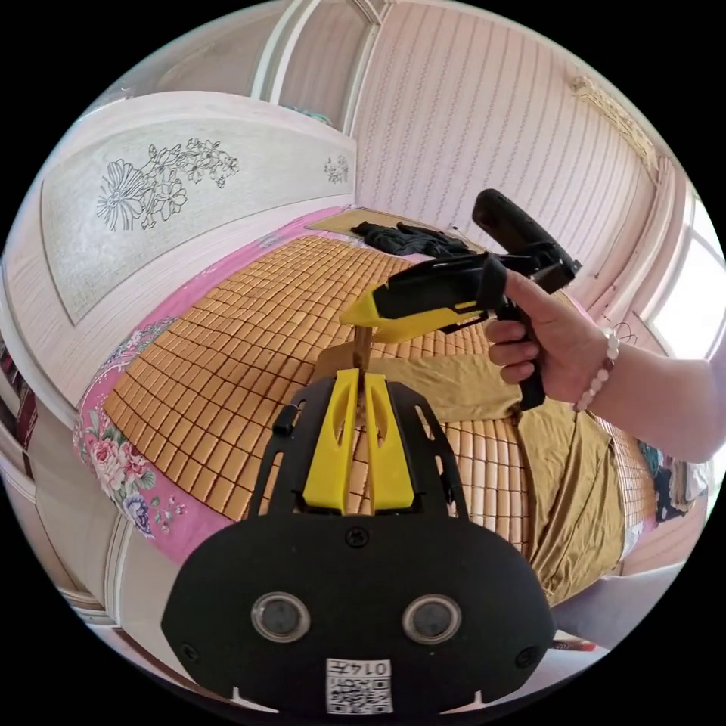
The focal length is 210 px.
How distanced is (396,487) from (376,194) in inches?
79.98

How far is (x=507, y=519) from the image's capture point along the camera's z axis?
24.1cm

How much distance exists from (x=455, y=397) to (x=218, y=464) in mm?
398

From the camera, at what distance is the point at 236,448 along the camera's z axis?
0.242 metres

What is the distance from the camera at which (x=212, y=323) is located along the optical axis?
1.237 feet

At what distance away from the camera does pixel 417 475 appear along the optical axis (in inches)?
2.68

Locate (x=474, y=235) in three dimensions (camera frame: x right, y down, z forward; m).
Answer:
(0.943, -1.164, 1.487)

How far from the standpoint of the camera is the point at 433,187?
1292 millimetres

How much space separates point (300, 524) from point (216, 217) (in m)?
0.764

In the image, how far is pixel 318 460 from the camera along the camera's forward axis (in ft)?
0.234

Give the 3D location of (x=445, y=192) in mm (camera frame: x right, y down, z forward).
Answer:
(642, -1437, 1294)

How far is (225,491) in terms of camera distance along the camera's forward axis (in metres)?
0.201

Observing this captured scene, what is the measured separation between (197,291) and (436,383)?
2.046 ft

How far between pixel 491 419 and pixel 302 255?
28.67 inches

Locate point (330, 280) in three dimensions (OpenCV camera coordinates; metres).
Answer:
(-0.099, -0.252, 0.569)

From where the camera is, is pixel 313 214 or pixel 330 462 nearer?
pixel 330 462

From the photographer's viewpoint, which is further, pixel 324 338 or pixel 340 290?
pixel 340 290

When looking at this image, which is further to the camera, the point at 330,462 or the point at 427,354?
the point at 427,354

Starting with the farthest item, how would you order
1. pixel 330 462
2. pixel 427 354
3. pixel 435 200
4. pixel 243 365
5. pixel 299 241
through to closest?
1. pixel 435 200
2. pixel 299 241
3. pixel 427 354
4. pixel 243 365
5. pixel 330 462

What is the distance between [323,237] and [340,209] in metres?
0.689

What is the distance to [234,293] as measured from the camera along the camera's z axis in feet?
1.495

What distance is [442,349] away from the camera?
465 mm

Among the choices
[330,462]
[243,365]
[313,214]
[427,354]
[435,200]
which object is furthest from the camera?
[435,200]
